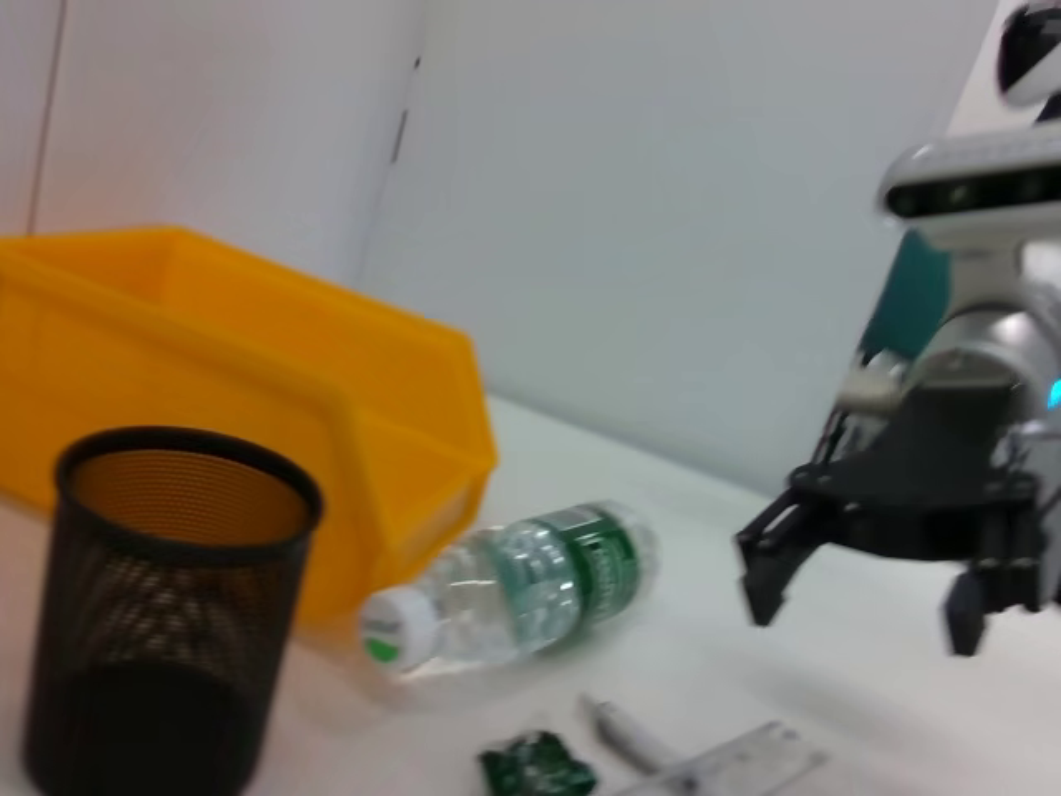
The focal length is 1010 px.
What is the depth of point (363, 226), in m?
0.837
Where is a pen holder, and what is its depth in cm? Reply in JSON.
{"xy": [138, 498], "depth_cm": 35.0}
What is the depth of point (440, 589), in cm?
42.1
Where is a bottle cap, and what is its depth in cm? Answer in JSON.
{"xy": [400, 626], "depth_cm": 39.6}
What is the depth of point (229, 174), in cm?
61.1
